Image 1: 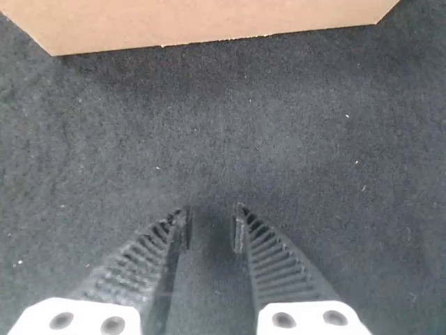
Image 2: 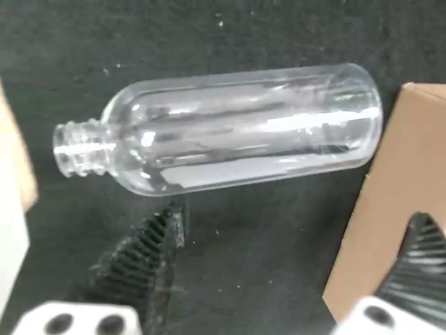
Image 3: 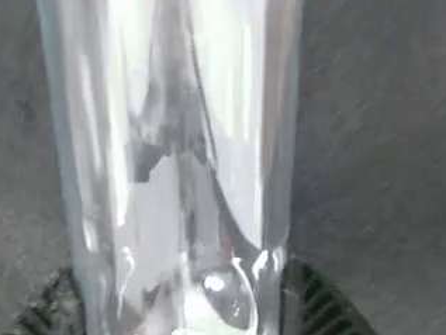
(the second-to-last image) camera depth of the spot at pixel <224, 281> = 7 inches.
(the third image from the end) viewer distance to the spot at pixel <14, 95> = 6 inches.
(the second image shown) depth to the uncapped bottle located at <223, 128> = 5 inches.
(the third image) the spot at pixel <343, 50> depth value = 5 inches.
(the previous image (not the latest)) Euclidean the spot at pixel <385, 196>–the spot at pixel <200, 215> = 4 inches.
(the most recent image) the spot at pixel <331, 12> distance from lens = 5 inches.
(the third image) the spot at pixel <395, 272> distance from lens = 6 inches.
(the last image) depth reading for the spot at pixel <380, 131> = 6 inches.
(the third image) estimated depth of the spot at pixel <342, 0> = 5 inches.
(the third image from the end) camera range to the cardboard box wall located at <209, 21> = 6 inches.
